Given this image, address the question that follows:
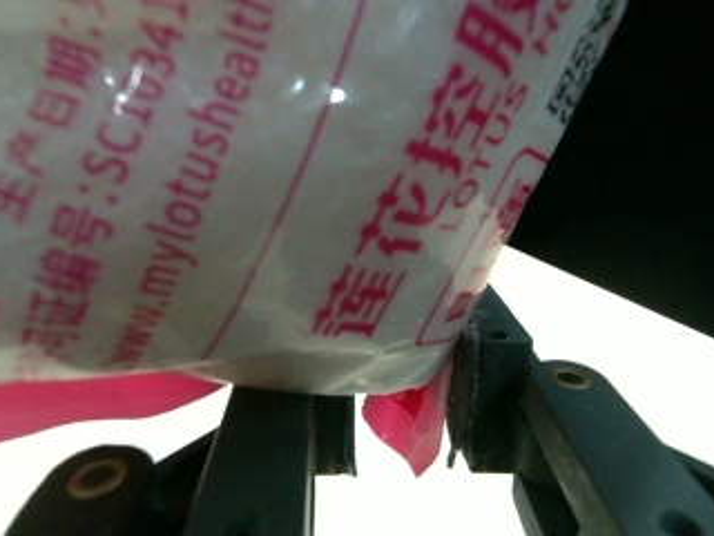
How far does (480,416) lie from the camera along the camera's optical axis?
0.256ft

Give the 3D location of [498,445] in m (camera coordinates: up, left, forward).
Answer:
(-0.029, -0.023, 0.080)

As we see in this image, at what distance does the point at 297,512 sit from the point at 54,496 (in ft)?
0.094

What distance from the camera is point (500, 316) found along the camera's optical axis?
8.4 centimetres

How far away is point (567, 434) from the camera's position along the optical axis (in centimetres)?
6.2

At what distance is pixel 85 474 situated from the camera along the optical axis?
0.191 feet

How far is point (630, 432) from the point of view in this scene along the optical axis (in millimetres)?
62

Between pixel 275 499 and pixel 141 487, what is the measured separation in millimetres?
17

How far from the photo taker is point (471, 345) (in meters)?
0.076

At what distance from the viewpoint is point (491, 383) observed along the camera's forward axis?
0.076 metres

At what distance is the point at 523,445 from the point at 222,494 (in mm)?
48

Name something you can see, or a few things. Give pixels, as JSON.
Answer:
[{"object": "clear printed plastic bag", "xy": [215, 190]}]

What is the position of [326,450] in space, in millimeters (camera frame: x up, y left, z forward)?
(-29, 5, 76)

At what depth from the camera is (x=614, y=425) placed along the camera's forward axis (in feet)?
0.208
